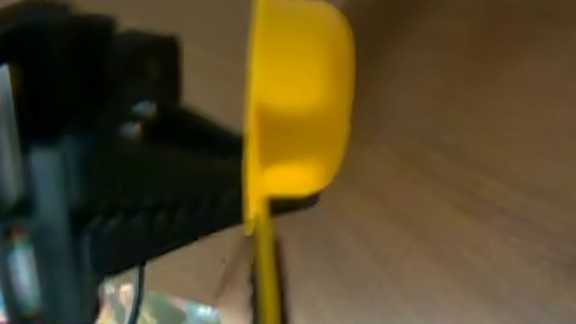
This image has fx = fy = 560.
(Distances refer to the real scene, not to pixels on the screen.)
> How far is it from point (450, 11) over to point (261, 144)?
about 501mm
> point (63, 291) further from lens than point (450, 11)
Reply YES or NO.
NO
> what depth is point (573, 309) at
about 324mm
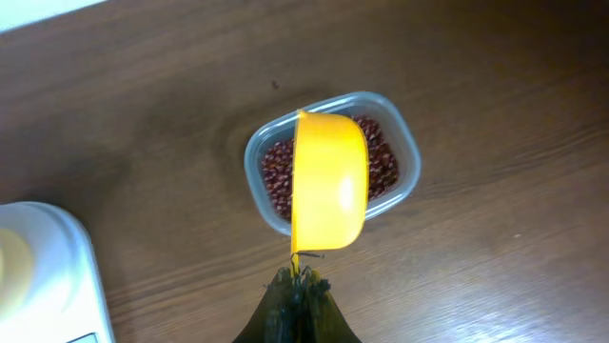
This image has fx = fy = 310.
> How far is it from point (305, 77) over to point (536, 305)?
about 369mm
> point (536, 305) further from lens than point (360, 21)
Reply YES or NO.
NO
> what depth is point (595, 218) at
about 348mm
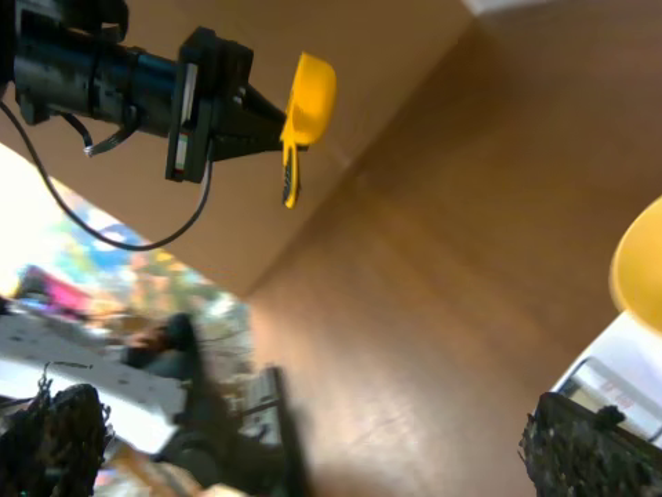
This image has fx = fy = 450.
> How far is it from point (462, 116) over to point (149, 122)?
about 567mm
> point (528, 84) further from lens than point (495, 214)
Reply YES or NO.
YES
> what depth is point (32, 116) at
about 324mm
